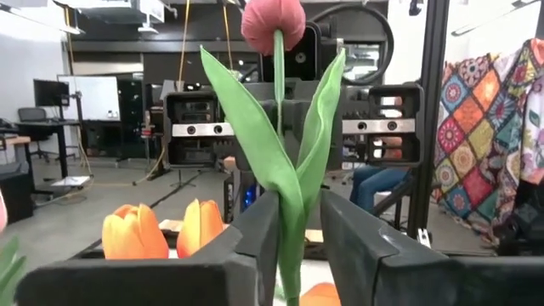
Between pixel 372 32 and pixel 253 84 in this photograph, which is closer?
pixel 253 84

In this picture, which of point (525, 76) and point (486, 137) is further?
point (486, 137)

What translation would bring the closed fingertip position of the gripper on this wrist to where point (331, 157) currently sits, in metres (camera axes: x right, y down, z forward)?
(0.026, -0.018, 0.070)

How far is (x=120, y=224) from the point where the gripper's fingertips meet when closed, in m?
0.113

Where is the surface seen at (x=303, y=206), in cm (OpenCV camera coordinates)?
(1.1, 1.9, 10.4)

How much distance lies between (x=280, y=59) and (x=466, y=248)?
2987 millimetres

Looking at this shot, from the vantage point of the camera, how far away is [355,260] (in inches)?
2.85

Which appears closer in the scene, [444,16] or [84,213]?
[444,16]

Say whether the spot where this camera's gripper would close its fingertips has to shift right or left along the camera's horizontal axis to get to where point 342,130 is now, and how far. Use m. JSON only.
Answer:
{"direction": "right", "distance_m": 0.039}

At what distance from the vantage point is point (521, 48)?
2165 mm

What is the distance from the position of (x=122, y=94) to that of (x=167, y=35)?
4.463 feet

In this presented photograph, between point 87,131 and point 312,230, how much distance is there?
5.651 meters

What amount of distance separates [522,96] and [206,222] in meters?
2.849

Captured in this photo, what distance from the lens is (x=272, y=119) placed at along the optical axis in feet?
0.429

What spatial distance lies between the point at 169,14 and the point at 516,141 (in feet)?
16.729

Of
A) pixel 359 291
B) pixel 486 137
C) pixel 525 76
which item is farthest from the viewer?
pixel 486 137

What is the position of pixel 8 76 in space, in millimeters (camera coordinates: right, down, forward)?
(-3813, -1125, 3901)

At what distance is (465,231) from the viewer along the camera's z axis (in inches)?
109.40

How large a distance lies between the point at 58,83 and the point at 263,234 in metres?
4.338

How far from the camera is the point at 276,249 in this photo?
0.092m

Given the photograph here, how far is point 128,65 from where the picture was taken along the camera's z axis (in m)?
4.905

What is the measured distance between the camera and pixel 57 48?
467.0 centimetres

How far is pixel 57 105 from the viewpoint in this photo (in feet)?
11.042

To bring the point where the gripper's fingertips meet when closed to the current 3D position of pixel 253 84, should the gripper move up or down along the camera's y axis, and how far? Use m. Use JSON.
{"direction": "up", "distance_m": 0.066}

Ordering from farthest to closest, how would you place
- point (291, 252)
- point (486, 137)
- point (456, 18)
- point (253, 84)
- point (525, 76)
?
point (456, 18), point (486, 137), point (525, 76), point (253, 84), point (291, 252)

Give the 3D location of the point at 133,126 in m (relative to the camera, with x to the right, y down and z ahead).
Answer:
(-2.623, -0.544, 5.067)

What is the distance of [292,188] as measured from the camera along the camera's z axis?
0.335 ft
